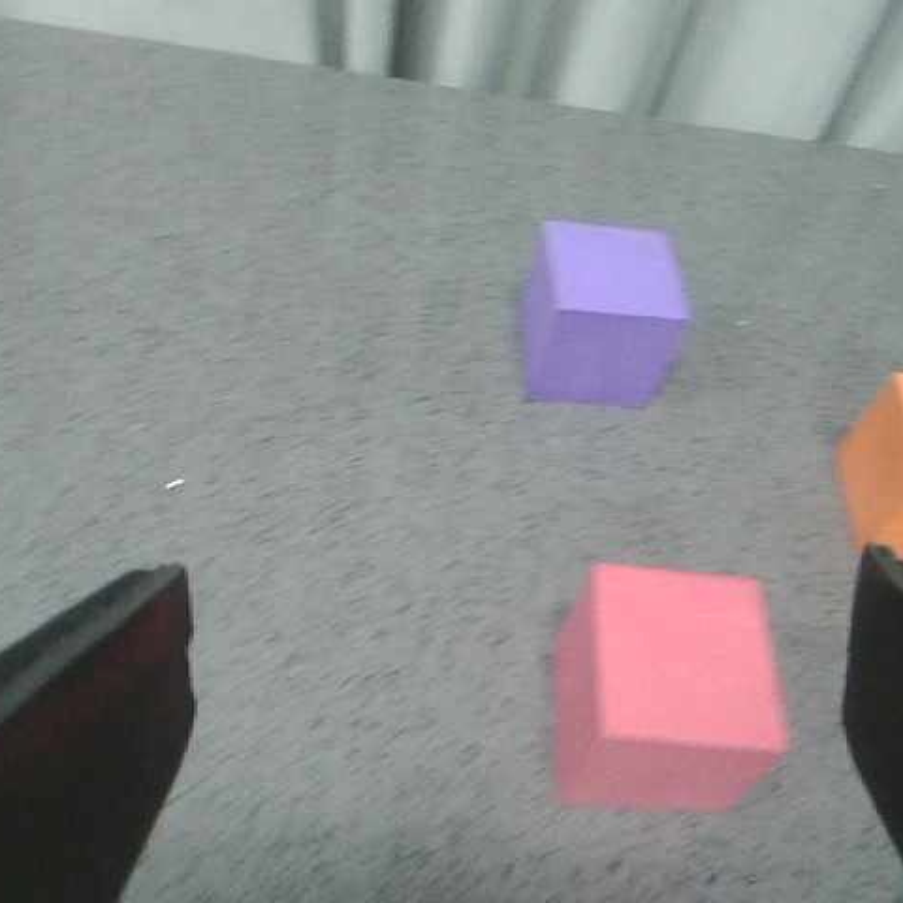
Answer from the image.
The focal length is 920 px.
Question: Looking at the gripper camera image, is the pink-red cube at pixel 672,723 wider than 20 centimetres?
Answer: No.

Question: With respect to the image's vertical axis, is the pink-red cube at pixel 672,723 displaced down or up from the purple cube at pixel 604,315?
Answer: Down.

